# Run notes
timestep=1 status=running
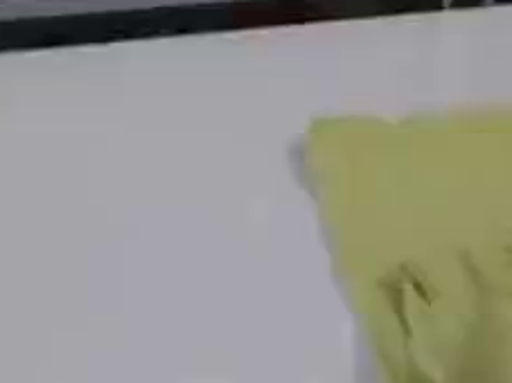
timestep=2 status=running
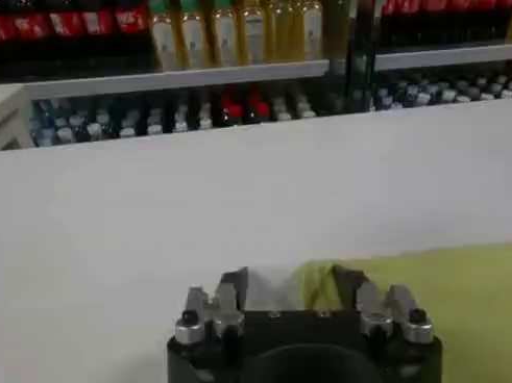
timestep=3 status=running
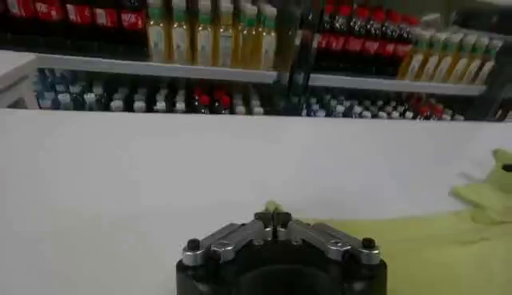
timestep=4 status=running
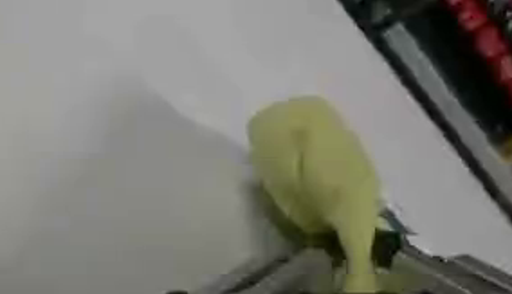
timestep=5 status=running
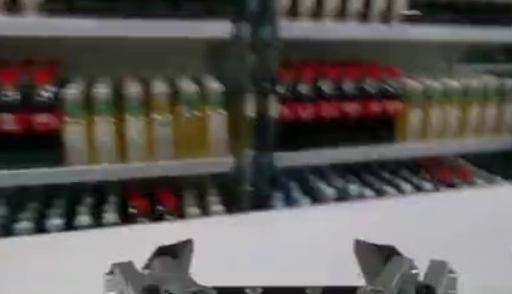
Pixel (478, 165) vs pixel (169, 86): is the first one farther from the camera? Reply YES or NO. YES
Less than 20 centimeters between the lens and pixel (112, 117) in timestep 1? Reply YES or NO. NO
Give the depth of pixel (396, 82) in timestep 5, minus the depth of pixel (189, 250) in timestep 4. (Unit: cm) 103.8
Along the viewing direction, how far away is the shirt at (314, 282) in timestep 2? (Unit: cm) 22.6
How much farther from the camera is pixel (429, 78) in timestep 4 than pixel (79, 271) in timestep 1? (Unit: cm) 80.0
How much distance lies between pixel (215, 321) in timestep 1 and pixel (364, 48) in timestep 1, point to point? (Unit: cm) 33.7
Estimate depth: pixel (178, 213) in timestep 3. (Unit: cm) 25.5
